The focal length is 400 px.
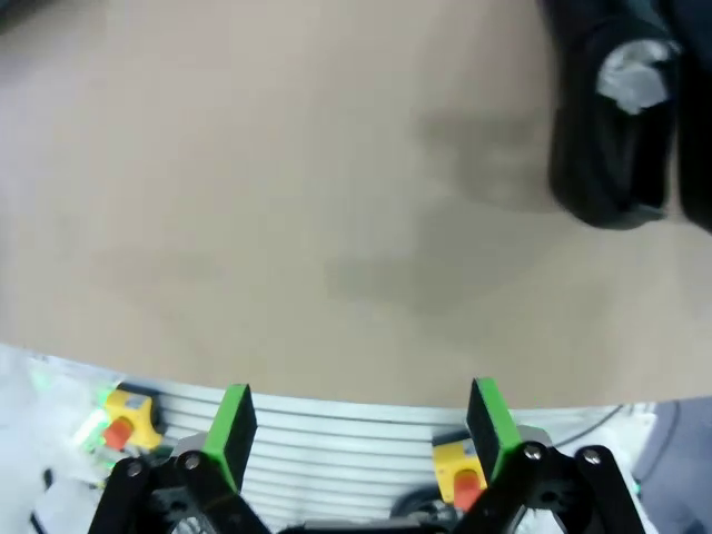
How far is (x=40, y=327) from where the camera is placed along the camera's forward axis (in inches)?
14.56

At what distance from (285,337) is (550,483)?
0.894 feet

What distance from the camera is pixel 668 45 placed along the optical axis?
151 millimetres

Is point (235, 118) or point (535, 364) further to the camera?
point (535, 364)

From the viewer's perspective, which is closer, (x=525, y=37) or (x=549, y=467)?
(x=549, y=467)

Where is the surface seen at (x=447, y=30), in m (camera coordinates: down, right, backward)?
(-0.173, 0.065, -0.246)

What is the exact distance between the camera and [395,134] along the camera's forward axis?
10.78 inches

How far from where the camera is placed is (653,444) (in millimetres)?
469

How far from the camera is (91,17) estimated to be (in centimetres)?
25.7

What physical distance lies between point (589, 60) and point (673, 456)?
664 mm

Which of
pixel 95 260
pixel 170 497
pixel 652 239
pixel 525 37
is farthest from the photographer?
pixel 95 260

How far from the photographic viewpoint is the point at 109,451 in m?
0.54

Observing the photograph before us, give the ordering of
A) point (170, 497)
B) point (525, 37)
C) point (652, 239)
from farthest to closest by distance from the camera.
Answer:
point (652, 239) > point (525, 37) > point (170, 497)

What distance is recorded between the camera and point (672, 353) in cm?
30.1

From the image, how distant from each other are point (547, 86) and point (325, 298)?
23.7 centimetres

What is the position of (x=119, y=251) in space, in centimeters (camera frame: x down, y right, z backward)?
(-2.1, -21.6, -32.6)

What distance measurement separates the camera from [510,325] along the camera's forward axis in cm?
31.0

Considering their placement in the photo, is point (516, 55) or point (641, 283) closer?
point (516, 55)

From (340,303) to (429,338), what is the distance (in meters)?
0.08

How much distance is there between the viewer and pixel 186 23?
25.8 centimetres

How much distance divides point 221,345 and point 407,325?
16.4 centimetres

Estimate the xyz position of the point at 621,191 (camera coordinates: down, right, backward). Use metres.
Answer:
(-0.045, 0.145, -0.184)

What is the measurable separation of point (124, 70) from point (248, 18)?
120 millimetres
